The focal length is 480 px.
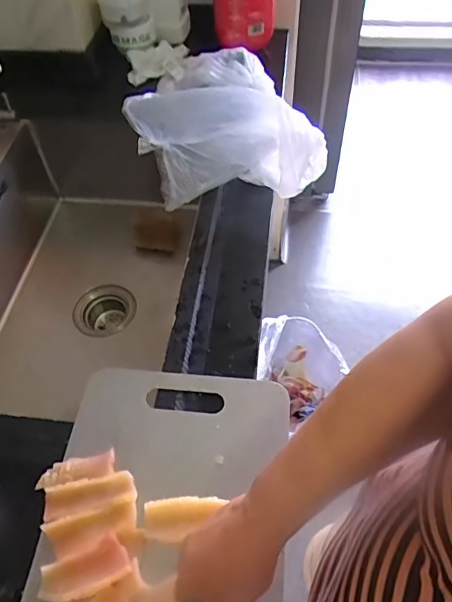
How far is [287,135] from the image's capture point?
0.674 meters

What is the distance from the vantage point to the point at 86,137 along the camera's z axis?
1.087m

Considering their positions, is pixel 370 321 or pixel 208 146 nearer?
pixel 208 146

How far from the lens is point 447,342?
0.304 m

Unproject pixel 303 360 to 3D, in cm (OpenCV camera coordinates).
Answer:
(11.1, 8.5, 69.3)

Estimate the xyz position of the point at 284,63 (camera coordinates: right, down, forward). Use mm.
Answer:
(119, -480, 979)

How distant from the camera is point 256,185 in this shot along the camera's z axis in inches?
28.69

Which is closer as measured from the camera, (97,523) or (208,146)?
(97,523)

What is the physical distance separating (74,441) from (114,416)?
47 mm

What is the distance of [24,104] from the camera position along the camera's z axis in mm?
982

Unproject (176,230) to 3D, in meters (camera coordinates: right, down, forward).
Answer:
(-0.090, -0.130, 0.889)

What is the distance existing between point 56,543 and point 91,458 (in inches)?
3.20

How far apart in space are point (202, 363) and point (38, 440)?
0.197 meters

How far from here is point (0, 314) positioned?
0.909 metres

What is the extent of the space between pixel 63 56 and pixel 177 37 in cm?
22.8

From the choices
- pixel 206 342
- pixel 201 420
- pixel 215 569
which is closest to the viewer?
pixel 215 569

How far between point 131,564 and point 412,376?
304mm

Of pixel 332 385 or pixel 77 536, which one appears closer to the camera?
pixel 77 536

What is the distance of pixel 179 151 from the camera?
0.707 m

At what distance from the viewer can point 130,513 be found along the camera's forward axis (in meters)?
0.467

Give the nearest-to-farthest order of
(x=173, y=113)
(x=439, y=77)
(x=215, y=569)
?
1. (x=215, y=569)
2. (x=173, y=113)
3. (x=439, y=77)

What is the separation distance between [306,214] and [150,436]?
122.8cm

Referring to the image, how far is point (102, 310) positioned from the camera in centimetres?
87.8
